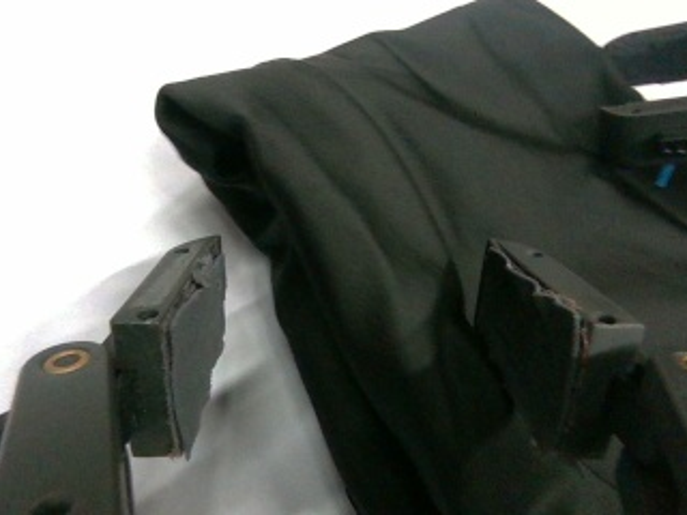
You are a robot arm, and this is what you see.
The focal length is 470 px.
- Give me the depth of the spot at (567, 166).
1) 18.2 cm
2) 68.4 cm
3) 35.3 cm
4) 132.5 cm
- 1)
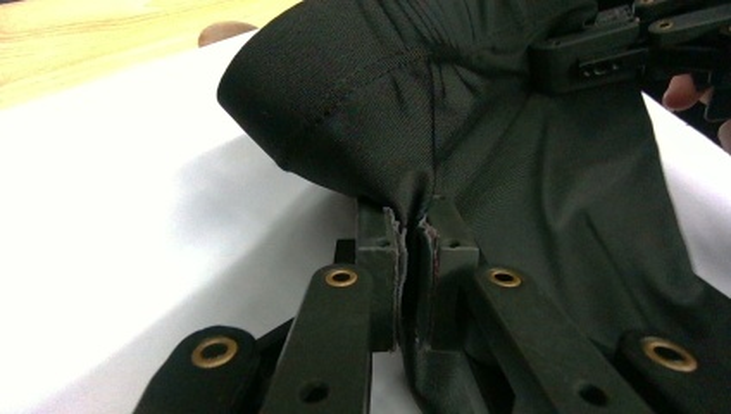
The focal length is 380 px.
- Give me the depth of the spot at (487, 78).
1) 30.1 cm
2) 5.0 cm
3) 9.0 cm
4) 16.5 cm
- 4)
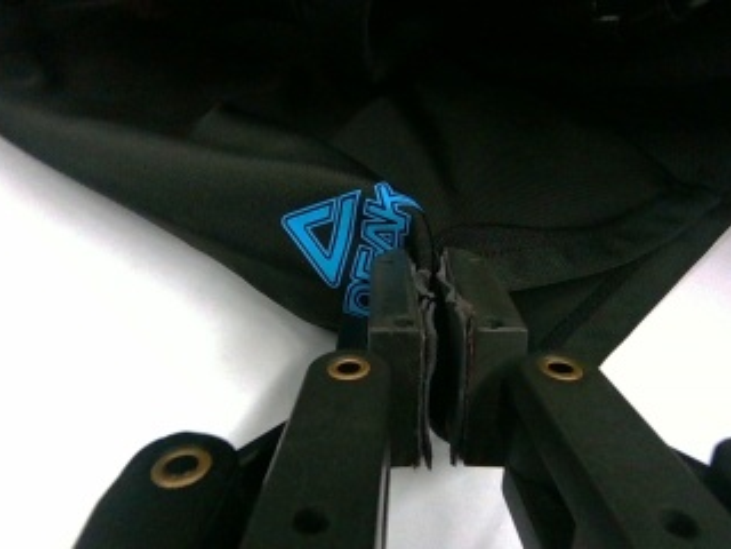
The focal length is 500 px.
- Give me the depth of the spot at (622, 191).
1) 8.5 cm
2) 17.2 cm
3) 5.9 cm
4) 12.1 cm
- 2)
